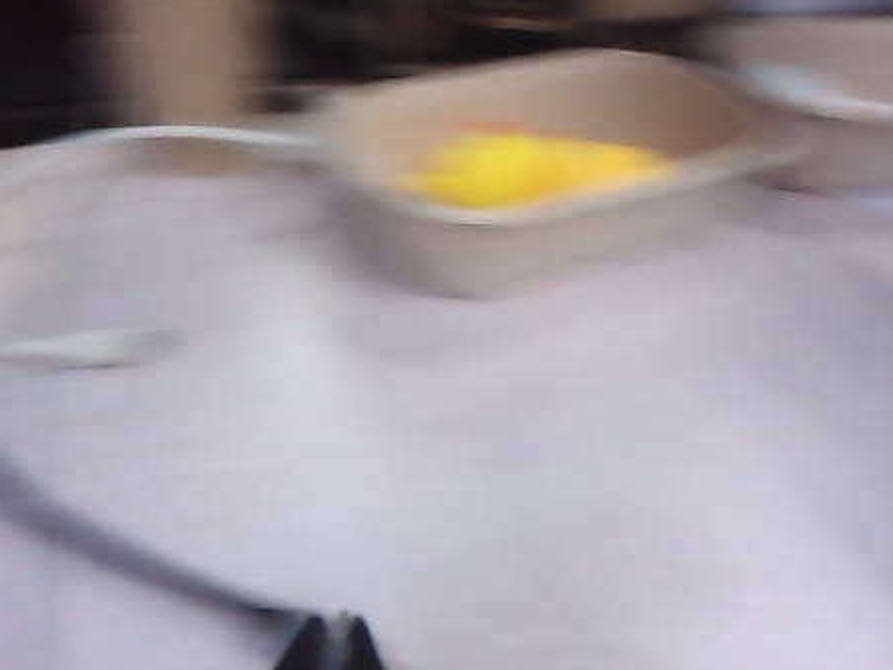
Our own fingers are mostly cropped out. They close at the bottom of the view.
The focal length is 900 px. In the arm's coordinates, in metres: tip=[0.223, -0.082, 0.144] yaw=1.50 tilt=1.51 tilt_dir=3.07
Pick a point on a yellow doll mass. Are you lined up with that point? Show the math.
Yellow doll mass: at (520, 167)
Spot straight below the gripper: below the picture
Gap right in the picture ≈ 0.046 m
Gap up in the picture ≈ 0.276 m
Picture right, in the arm's axes = (cos(yaw), sin(yaw)) = (cos(1.50), sin(1.50)) = (0.071, 0.997)
Picture up, in the arm's axes = (-sin(yaw), cos(yaw)) = (-0.997, 0.071)
Move = gap right × picture right + gap up × picture up = 0.046 × (0.071, 0.997) + 0.276 × (-0.997, 0.071) = (-0.272, 0.065) m
Target = tip + move = (0.223, -0.082) + (-0.272, 0.065) = (-0.049, -0.017) m
Distance to move = √((-0.272)² + 0.065²) = 0.280 m
Lined up (within 0.02 m)? 0.280 ≥ 0.02, so no
